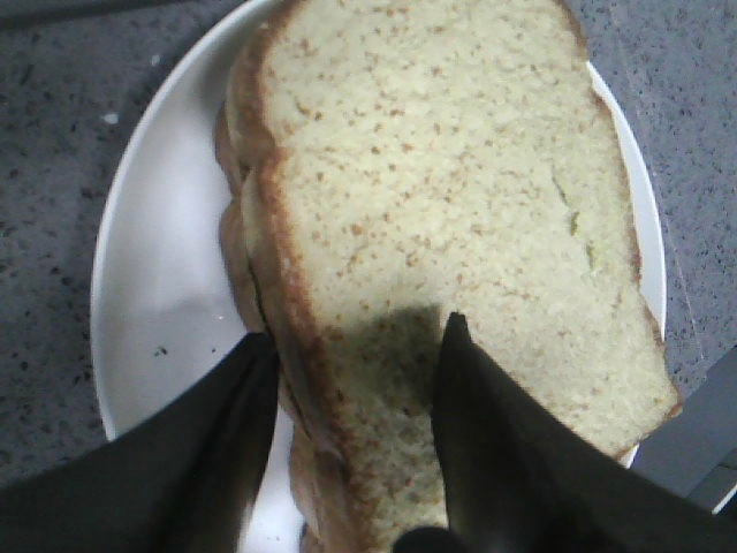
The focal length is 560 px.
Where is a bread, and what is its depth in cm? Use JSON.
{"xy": [426, 161], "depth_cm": 13.0}
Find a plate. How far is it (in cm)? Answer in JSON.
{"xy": [165, 323], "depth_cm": 13.4}
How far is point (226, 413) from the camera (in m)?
0.087
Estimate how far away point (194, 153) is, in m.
0.137
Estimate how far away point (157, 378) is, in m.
0.132
